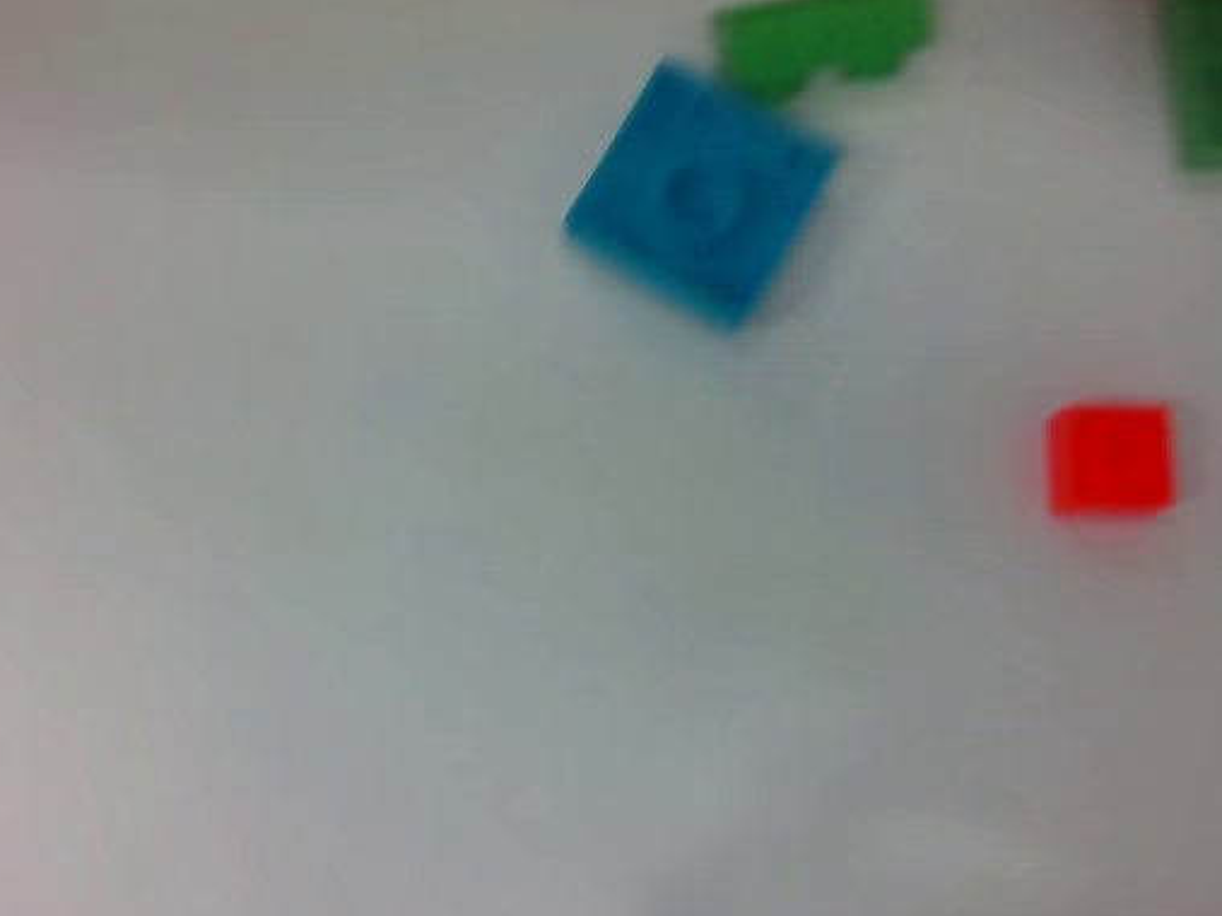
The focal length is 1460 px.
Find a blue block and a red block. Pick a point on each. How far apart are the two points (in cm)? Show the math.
Blue block: pixel (697, 201), depth ≈ 22.8 cm
Red block: pixel (1109, 449), depth ≈ 22.5 cm
Difference across the image ≈ 7.4 cm
Depth difference = 22.8 - 22.5 = 0.3 cm
Total distance = √(difference across the image² + depth difference²) = √(7.4² + 0.3²) = 7.4 cm
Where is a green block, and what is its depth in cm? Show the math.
Position in the image: (859, 32)
Opposite edges: (721, 61), (934, 19)
Size in pixels = √((934 - 721)² + (61 - 19)²) = 217 px
Actual size ≈ 3.4 cm
Depth = focal length · actual size / size in pixels = 1460 · 3.4 / 217 = 22.9 cm
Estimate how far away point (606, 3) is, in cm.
24.5
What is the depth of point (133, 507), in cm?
23.1
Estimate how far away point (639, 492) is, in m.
0.232
